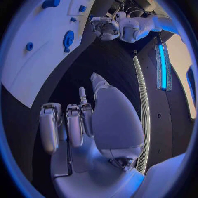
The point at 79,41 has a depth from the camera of 272 millimeters.
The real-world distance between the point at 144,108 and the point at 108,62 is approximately 1188 millimeters.
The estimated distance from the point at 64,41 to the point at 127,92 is 1138 millimeters.
